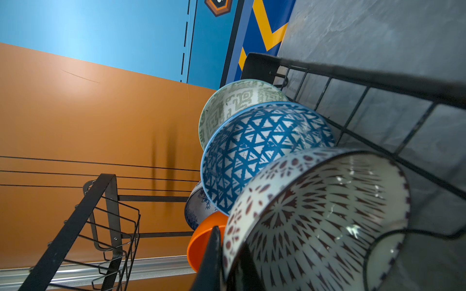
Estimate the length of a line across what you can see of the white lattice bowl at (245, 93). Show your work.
Physical span ≈ 9.4 cm
Opposite edges: (198, 126), (271, 84)
Span in pixels = √((271 - 198)² + (126 - 84)²) = 84 px
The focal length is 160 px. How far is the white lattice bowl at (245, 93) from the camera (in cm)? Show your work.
Depth = focal length · physical span / span in pixels = 160 · 9.4 / 84 = 17.9 cm
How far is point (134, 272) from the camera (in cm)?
55.8
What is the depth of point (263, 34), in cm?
29.8
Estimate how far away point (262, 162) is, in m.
0.174
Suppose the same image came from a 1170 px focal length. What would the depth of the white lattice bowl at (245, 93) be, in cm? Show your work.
Depth = focal length · physical span / span in pixels = 1170 · 9.4 / 84 = 130.9 cm
